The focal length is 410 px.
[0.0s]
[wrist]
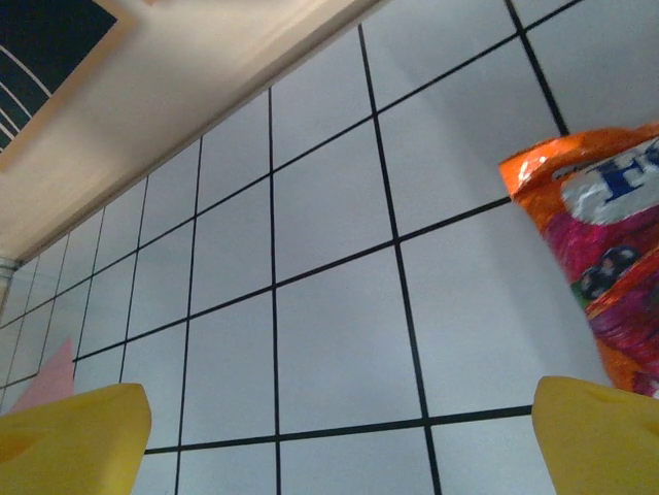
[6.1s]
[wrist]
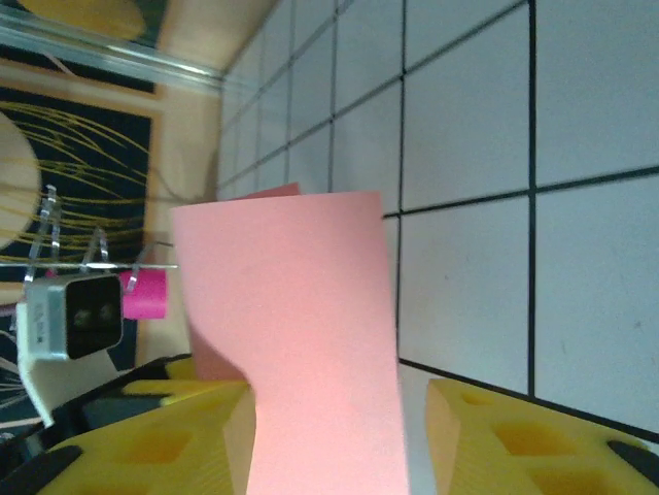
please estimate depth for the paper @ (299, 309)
20.1 cm.
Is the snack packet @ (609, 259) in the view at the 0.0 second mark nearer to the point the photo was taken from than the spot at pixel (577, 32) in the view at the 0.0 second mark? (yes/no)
Yes.
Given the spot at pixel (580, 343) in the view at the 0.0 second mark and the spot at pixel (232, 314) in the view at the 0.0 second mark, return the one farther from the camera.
The spot at pixel (232, 314) in the view at the 0.0 second mark.
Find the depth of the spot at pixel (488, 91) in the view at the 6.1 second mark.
22.4 cm.
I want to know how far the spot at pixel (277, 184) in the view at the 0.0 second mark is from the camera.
32.8 cm.
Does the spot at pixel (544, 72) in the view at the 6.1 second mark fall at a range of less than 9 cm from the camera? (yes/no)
No.
